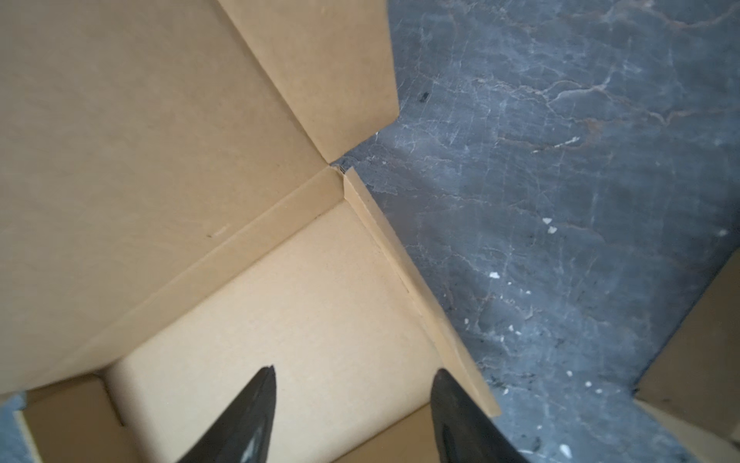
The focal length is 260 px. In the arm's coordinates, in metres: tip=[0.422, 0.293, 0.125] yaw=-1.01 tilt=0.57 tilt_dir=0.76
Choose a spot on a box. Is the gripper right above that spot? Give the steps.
Box: pixel (199, 257)
Where the gripper would land: (368, 312)
Offset right in the picture ≈ -0.109 m
Offset up in the picture ≈ 0.041 m
Picture right, in the arm's axes = (cos(yaw), sin(yaw)) = (cos(-1.01), sin(-1.01)) = (0.532, -0.847)
Picture up, in the arm's axes = (-sin(yaw), cos(yaw)) = (0.847, 0.532)
Move = offset right × picture right + offset up × picture up = -0.109 × (0.532, -0.847) + 0.041 × (0.847, 0.532) = (-0.023, 0.114) m
New position = tip + move = (0.422, 0.293) + (-0.023, 0.114) = (0.399, 0.407) m
Length of the move = √((-0.023)² + 0.114²) = 0.116 m
Lined up (within 0.02 m)? 0.116 ≥ 0.02, so no
